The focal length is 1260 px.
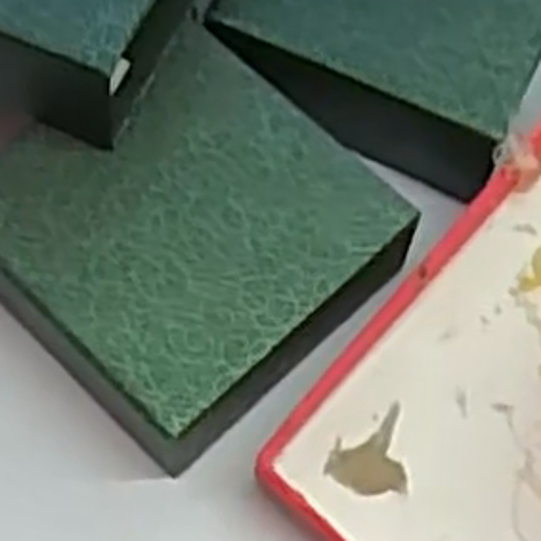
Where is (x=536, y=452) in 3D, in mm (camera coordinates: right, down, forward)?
(70, 48, 340)

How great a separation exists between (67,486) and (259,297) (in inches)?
2.93

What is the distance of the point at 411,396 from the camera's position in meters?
0.341

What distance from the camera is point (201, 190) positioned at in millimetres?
333

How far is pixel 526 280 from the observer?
13.94 inches

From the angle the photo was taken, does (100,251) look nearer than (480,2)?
Yes

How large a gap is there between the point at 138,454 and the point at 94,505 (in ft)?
0.059

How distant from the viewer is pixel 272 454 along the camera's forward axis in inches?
12.59

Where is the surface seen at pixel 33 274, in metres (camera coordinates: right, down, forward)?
(-0.061, 0.001, 0.322)

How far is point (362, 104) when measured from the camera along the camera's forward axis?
34.9 centimetres

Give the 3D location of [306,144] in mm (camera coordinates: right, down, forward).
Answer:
(10, -34, 340)

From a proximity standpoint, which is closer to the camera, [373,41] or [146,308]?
[146,308]

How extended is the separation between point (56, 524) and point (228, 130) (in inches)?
4.54

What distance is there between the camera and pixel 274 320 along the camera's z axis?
32.0 cm

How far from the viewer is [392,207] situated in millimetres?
333

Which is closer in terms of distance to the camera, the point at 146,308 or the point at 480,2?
the point at 146,308

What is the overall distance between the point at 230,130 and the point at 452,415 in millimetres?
97

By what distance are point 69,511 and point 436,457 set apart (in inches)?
3.88

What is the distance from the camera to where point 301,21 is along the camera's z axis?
1.168 feet

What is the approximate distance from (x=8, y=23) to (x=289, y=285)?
9.7 centimetres

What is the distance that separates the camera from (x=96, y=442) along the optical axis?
340 mm
